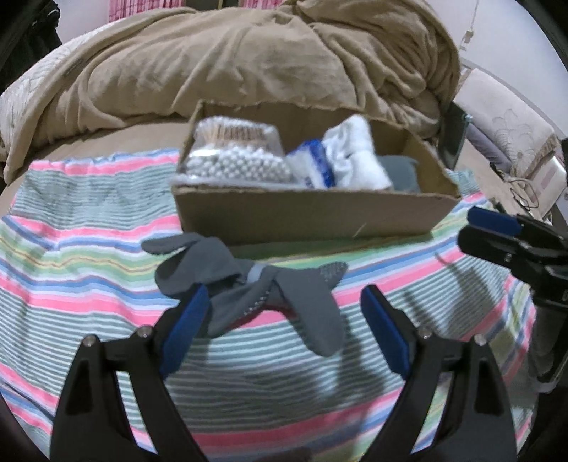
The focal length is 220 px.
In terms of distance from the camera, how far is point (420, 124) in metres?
0.413

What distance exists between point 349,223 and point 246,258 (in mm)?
85

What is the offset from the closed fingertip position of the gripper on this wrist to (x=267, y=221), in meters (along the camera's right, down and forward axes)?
(-0.010, -0.040, 0.018)

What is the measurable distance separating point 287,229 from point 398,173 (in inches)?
4.31

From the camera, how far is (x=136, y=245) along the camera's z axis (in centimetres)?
16.2

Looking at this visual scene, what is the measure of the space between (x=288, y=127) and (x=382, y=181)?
4.73 inches

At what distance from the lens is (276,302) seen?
131mm

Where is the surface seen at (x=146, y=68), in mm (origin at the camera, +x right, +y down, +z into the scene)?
(-223, -263, 228)

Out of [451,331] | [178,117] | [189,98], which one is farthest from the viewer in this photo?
[178,117]

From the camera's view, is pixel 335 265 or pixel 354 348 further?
pixel 335 265

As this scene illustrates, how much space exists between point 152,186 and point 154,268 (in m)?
0.093

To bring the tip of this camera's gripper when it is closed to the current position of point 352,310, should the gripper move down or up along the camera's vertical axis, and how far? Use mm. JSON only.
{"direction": "down", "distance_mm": 25}

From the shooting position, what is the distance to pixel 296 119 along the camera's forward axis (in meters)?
0.206

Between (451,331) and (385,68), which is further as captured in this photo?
(385,68)

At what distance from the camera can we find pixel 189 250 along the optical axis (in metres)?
0.122

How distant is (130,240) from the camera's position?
0.539 feet

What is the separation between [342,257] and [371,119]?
0.162 m

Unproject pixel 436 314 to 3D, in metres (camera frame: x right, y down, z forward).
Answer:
(0.142, 0.078, 0.154)

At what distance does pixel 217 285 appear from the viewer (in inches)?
5.12

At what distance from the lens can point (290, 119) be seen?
0.205 metres

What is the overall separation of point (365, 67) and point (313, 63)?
0.374 ft

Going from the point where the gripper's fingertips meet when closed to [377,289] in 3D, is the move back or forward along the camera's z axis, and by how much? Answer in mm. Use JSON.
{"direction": "back", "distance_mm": 27}

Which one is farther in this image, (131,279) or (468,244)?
(131,279)

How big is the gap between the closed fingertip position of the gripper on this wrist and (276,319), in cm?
2.8

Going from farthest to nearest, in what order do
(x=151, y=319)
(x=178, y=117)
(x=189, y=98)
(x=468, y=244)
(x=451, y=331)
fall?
1. (x=178, y=117)
2. (x=189, y=98)
3. (x=451, y=331)
4. (x=151, y=319)
5. (x=468, y=244)

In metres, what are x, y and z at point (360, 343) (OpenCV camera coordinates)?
(0.055, 0.080, 0.133)

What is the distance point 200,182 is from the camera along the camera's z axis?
11.8cm
